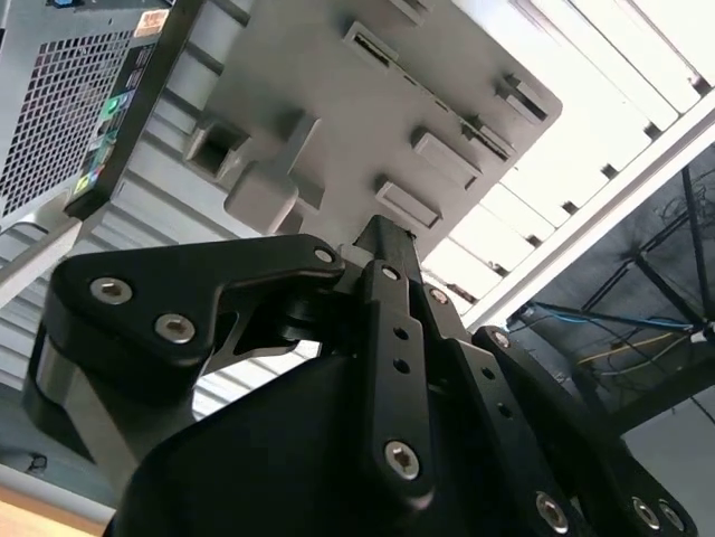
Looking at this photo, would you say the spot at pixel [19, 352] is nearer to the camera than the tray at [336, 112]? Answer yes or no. No
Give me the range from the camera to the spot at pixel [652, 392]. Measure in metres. 1.47 metres
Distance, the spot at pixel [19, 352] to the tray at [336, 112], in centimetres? 43 centimetres
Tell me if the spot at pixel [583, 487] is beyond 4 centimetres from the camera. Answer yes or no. Yes
